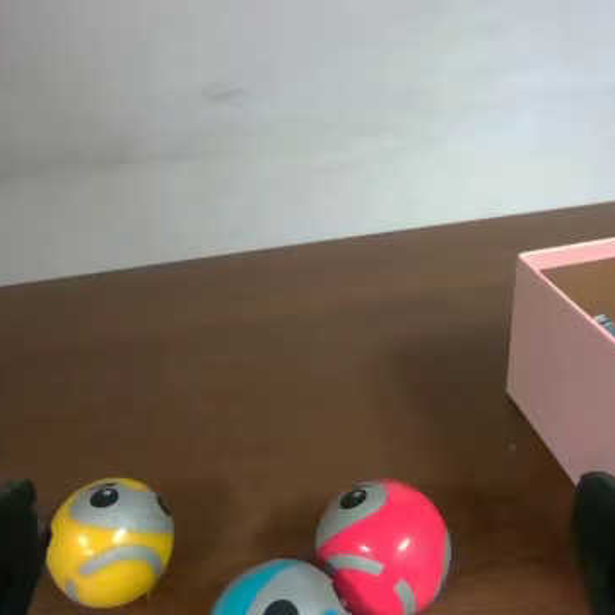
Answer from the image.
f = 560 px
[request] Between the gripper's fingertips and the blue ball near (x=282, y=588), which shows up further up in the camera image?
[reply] the gripper's fingertips
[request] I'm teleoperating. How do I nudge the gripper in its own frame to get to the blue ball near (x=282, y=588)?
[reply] 1.1 centimetres to the left, 11.0 centimetres down, 6.7 centimetres forward
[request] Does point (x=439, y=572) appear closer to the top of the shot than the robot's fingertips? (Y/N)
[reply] N
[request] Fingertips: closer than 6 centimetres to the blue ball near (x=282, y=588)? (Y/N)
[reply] N
